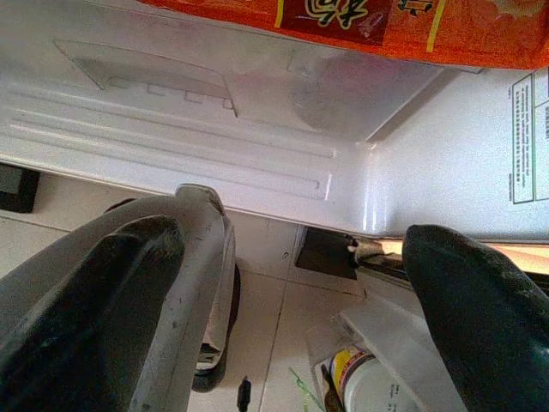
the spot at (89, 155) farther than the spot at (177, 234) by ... 33.1 cm
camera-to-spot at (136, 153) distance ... 42.2 cm
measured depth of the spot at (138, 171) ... 42.5 cm
